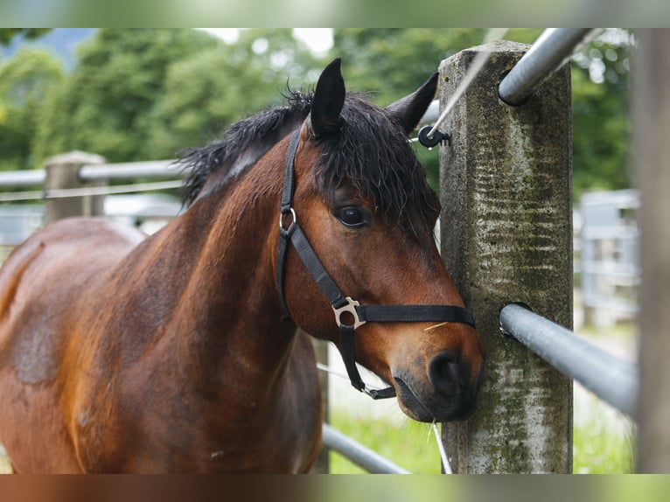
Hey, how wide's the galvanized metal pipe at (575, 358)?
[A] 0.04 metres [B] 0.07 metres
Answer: [B]
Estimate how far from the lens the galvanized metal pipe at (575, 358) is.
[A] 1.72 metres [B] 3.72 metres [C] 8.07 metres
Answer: [A]
